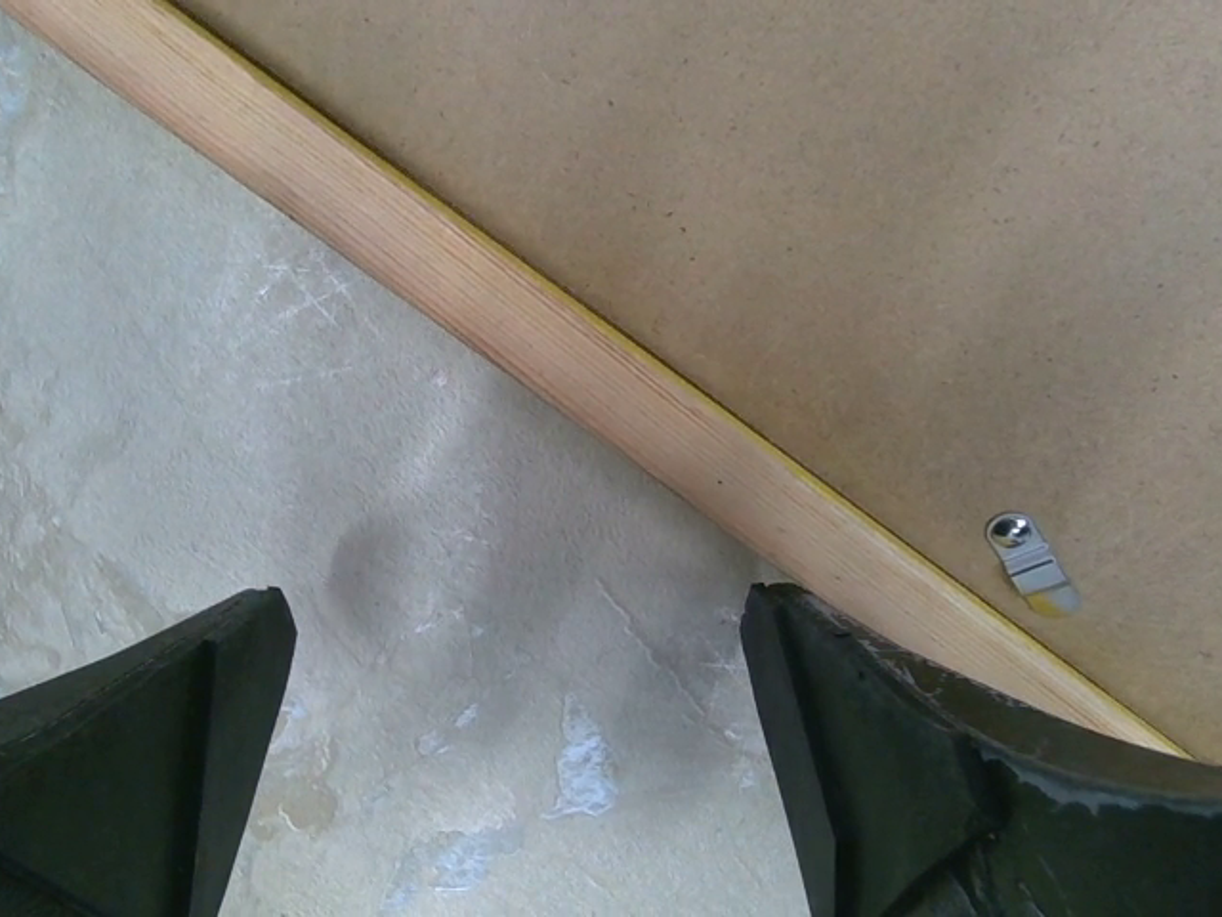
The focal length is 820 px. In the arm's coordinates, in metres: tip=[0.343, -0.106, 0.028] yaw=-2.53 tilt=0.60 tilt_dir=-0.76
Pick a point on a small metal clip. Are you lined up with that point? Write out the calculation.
Small metal clip: pixel (1014, 535)
Spot straight below the gripper: (532, 579)
Error right in the picture: about 0.084 m
Error up in the picture: about 0.015 m
Picture right, in the arm's axes = (cos(yaw), sin(yaw)) = (cos(-2.53), sin(-2.53)) = (-0.819, -0.574)
Picture up, in the arm's axes = (-sin(yaw), cos(yaw)) = (0.574, -0.819)
Move = error right * picture right + error up * picture up = 0.084 * (-0.819, -0.574) + 0.015 * (0.574, -0.819) = (-0.060, -0.061) m
Goal = tip + move = (0.343, -0.106) + (-0.060, -0.061) = (0.283, -0.167) m
Distance to move = sqrt((-0.060)^2 + (-0.061)^2) = 0.086 m
Lined up (within 0.02 m)? 0.086 >= 0.02, so no
